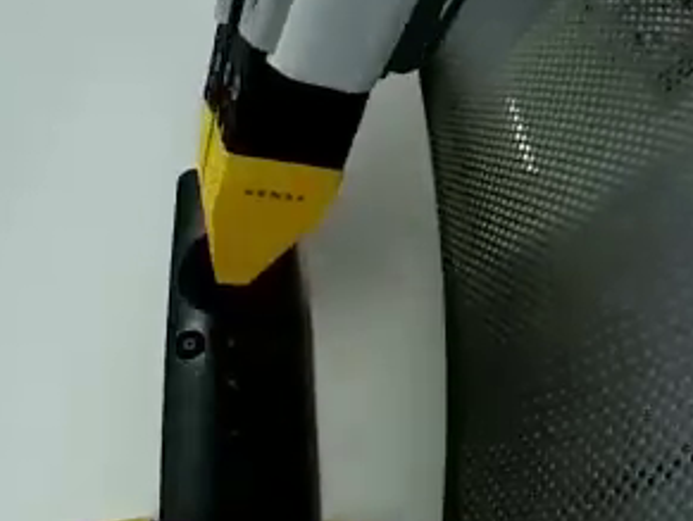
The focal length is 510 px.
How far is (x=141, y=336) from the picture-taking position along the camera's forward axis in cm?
14.2

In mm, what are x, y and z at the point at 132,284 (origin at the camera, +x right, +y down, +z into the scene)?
(-69, 8, 151)

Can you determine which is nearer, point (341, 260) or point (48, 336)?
point (48, 336)

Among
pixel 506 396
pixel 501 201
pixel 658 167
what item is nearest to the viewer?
pixel 658 167

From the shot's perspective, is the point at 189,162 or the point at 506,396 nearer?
the point at 506,396

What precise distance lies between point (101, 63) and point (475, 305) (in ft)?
0.664

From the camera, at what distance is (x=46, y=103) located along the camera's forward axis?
7.58 inches

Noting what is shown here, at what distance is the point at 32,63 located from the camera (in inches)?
8.23

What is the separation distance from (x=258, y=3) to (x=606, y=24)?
13.9cm

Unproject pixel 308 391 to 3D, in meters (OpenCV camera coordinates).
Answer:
(-0.010, 0.037, 0.138)

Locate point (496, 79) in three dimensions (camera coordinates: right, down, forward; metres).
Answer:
(0.066, -0.075, 0.198)

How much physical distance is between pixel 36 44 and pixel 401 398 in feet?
0.833

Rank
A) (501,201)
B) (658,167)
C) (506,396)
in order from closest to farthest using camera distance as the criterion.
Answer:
(658,167) < (506,396) < (501,201)

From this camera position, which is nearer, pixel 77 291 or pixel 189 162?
pixel 77 291

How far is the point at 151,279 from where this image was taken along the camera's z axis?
0.503 feet

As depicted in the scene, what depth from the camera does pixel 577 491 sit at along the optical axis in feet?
0.390

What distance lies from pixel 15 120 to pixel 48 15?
102mm

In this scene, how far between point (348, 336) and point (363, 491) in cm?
4.8

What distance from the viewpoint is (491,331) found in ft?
0.534

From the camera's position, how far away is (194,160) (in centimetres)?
18.4

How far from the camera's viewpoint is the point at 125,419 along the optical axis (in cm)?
12.7

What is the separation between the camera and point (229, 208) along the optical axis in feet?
0.358

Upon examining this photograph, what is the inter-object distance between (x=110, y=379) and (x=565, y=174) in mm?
160
